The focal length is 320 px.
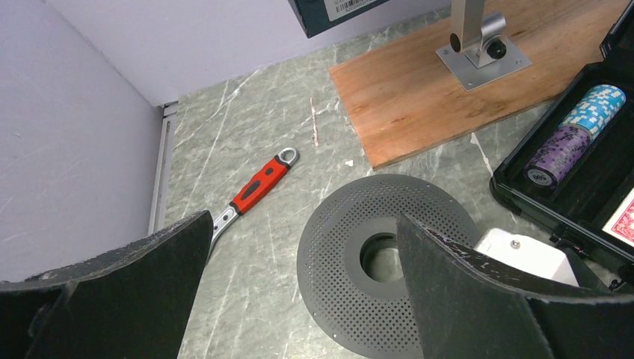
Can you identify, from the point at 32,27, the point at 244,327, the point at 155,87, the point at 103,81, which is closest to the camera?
the point at 244,327

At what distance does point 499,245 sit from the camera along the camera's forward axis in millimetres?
206

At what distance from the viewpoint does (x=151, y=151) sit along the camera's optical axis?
25.64 inches

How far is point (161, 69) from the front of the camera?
62.6 cm

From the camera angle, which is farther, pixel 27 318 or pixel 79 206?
pixel 79 206

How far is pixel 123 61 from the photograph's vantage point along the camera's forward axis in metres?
0.602

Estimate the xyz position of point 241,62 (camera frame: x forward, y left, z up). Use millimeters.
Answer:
(633, 147, 234)

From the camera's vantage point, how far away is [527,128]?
0.435 metres

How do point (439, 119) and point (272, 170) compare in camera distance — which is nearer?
point (439, 119)

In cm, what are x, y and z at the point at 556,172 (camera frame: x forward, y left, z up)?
(35.6, -26.8, 1.0)

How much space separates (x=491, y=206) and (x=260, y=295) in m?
0.321

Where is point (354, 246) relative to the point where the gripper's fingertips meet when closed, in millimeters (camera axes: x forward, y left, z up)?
(212, -49, -55)

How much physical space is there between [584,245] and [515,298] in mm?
349

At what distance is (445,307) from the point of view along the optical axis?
0.093m

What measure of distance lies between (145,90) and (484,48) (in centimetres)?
62.5

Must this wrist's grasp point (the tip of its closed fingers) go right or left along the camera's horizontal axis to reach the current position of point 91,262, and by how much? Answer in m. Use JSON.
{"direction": "left", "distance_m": 0.055}

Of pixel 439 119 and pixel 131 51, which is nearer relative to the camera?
pixel 439 119

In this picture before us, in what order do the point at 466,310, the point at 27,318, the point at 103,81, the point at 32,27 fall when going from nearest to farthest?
the point at 27,318, the point at 466,310, the point at 32,27, the point at 103,81

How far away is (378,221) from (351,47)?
0.378 m

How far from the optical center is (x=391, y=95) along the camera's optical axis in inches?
20.06

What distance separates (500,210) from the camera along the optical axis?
15.65 inches

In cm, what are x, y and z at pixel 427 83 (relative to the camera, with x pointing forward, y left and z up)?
(49.9, -17.3, 15.2)

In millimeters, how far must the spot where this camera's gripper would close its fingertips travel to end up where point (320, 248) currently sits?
229

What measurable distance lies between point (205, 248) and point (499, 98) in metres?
0.464

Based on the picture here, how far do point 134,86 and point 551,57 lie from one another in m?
0.733

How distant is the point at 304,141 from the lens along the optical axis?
0.530m

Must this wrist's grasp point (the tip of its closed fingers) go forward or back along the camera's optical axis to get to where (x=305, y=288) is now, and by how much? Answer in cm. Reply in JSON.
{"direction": "forward", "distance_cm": 20.5}
